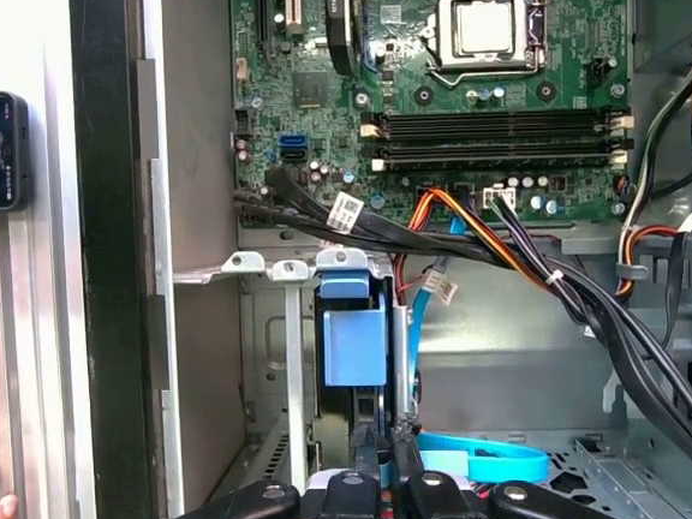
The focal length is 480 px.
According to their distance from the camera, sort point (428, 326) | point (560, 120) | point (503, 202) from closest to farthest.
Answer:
point (503, 202)
point (560, 120)
point (428, 326)

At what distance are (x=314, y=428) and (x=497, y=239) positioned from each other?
0.135m

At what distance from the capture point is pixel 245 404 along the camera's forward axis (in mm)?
323

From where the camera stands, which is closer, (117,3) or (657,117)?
(117,3)

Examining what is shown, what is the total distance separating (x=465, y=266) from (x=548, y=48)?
0.145m

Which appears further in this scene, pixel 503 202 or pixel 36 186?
pixel 36 186

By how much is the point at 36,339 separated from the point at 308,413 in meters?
0.265

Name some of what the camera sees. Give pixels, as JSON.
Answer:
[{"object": "flat blue cable", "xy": [485, 455]}]

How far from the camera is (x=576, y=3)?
287 mm

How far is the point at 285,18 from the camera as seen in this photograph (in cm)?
29.3

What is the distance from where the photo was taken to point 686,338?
0.293m

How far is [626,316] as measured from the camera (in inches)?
8.91

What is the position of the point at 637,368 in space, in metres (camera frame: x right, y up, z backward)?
(0.126, -0.047, -0.201)

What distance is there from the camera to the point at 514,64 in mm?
287

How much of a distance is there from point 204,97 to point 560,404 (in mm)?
294

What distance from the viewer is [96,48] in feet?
0.483

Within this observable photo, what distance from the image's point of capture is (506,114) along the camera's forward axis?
0.937ft

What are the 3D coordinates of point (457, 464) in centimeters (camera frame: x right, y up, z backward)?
(3.6, -6.6, -15.2)
